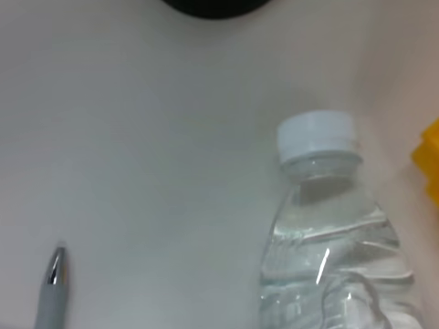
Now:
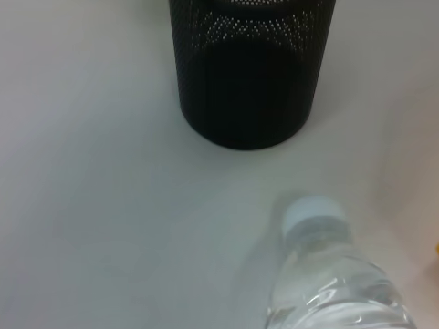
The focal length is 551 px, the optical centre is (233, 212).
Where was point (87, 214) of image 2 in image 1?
[26, 93]
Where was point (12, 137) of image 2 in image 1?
out of view
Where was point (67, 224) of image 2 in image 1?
[5, 104]
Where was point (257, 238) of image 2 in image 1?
[218, 129]
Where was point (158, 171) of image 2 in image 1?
[108, 43]
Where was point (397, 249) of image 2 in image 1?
[374, 146]
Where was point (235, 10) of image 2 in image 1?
out of view
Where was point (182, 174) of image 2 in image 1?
[136, 47]
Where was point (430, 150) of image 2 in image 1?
[431, 25]
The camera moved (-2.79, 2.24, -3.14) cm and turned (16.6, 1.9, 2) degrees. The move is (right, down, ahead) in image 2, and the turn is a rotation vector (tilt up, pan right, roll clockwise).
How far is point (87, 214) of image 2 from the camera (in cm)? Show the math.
Same point in image 1: (26, 93)
Lens distortion: small
With the camera's turn undone = (26, 93) rotated by (-16.6, -1.9, -2) degrees = (7, 262)
Disparity in x = 7 - 87 = -80 px
Pixels from centre = 7 - 233 = -226 px
Depth = (focal length * move right - pixels from centre * move ahead) / disparity = (551 * (-2.79) - (-226) * (-3.14)) / (-80) = (-1537.29 - 709.64) / (-80) = -2246.93 / (-80) = 28.1 cm
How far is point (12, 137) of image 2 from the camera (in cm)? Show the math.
Same point in image 1: out of view, so can't triangulate
Depth: about 31.2 cm
